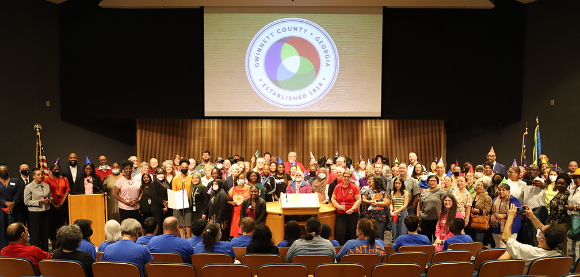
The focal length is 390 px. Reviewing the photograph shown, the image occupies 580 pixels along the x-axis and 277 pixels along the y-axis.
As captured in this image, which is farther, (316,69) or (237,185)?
(316,69)

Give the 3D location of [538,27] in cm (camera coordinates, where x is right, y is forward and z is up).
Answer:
(688, 1070, 309)

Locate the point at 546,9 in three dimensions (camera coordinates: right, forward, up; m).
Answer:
(6.97, 10.47, 3.51)

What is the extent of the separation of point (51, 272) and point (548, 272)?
4483 mm

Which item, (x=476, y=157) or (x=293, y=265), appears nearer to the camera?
(x=293, y=265)

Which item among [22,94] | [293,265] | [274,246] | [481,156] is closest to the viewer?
[293,265]

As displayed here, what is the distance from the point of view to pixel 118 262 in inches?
134

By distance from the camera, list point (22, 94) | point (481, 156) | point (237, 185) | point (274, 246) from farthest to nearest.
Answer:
point (481, 156)
point (22, 94)
point (237, 185)
point (274, 246)

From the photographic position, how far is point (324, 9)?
11000 millimetres

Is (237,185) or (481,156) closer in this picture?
(237,185)

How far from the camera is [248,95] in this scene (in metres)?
11.2

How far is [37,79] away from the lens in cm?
1023

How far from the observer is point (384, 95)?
11.3 metres

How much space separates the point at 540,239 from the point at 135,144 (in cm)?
1178

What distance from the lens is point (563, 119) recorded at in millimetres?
10133

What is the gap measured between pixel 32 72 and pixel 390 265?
10.5 metres

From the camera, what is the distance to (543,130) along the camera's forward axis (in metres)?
10.6

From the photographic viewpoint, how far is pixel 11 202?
6531 millimetres

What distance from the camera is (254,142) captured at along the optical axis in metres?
13.0

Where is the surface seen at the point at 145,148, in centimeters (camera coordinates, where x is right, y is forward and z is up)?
(-473, 1261, -33)

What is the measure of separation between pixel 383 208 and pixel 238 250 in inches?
111

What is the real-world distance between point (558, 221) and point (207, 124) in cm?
998

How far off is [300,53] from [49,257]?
8.52 m
